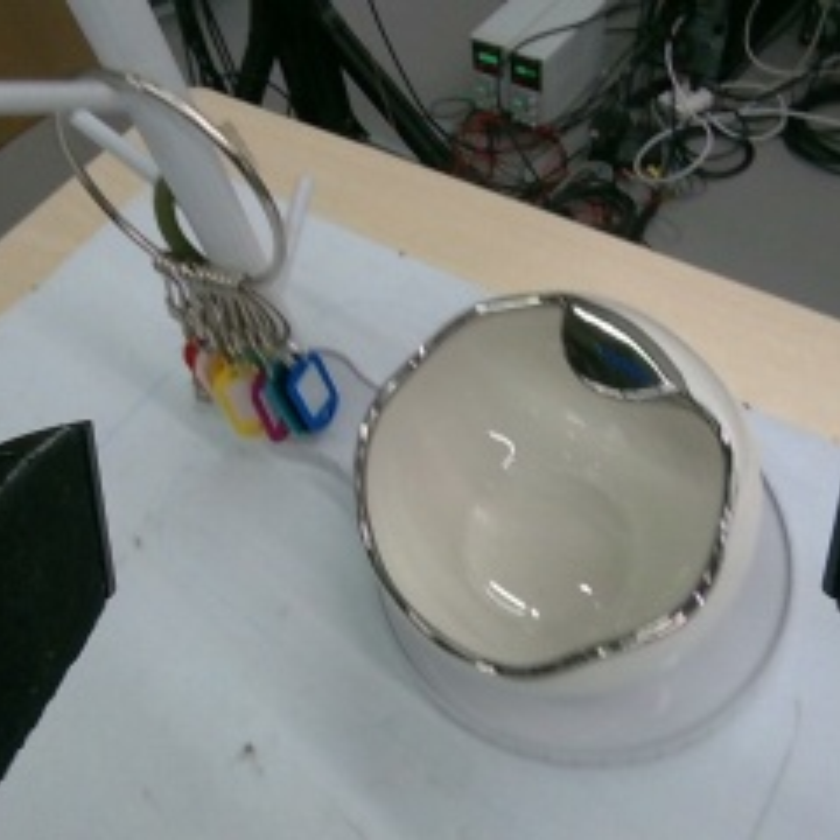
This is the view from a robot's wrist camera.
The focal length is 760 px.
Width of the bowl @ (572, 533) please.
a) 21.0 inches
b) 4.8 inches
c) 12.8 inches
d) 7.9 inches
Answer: b
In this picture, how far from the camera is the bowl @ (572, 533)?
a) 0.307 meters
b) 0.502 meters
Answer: a
